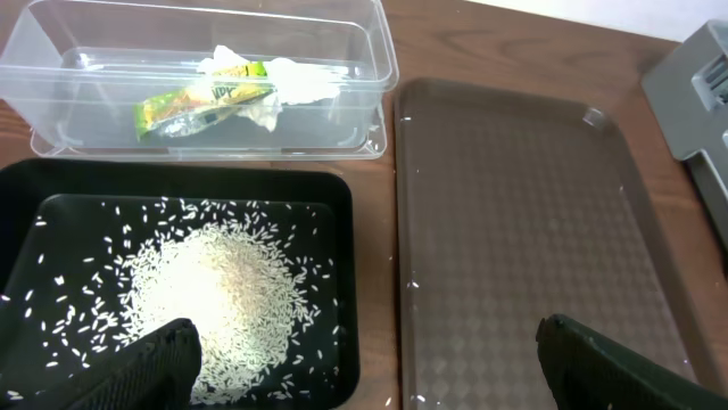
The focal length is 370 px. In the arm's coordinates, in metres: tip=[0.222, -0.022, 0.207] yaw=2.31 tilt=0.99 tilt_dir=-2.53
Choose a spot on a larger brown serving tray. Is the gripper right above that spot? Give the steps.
Larger brown serving tray: at (513, 205)
Where the gripper would land: (307, 388)
Gap right in the image ~ 0.204 m
Gap up in the image ~ 0.182 m
Image right, in the arm's axes = (cos(yaw), sin(yaw)) = (cos(2.31), sin(2.31)) = (-0.674, 0.739)
Image up, in the arm's axes = (-sin(yaw), cos(yaw)) = (-0.739, -0.674)
Move = gap right * image right + gap up * image up = 0.204 * (-0.674, 0.739) + 0.182 * (-0.739, -0.674) = (-0.272, 0.028) m
Target = tip + move = (0.222, -0.022) + (-0.272, 0.028) = (-0.050, 0.006) m
Distance to move = sqrt((-0.272)**2 + 0.028**2) = 0.273 m
Lined up (within 0.02 m)? 0.273 >= 0.02, so no
